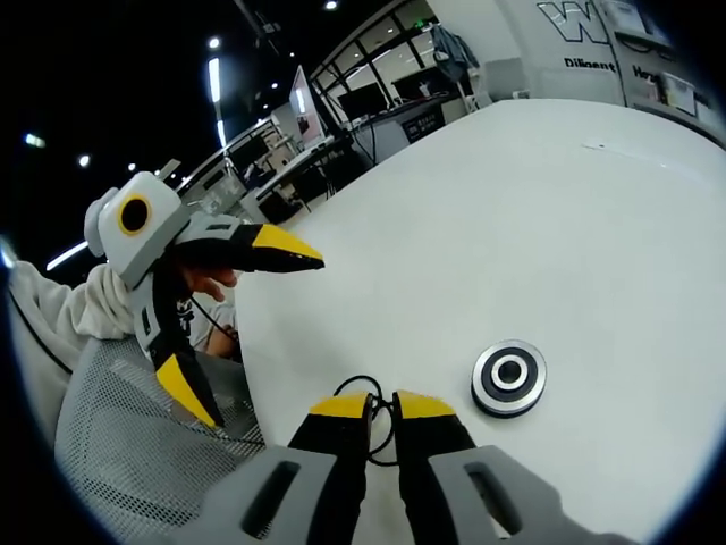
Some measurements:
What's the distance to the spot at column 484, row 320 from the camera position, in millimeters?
approximately 151 mm
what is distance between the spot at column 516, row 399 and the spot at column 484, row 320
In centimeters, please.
approximately 6.7 cm
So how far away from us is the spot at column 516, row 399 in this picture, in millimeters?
approximately 91 mm
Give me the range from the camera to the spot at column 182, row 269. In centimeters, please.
approximately 15.9 cm
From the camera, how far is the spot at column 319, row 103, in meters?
approximately 0.545 m
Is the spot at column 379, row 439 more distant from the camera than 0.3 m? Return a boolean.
false
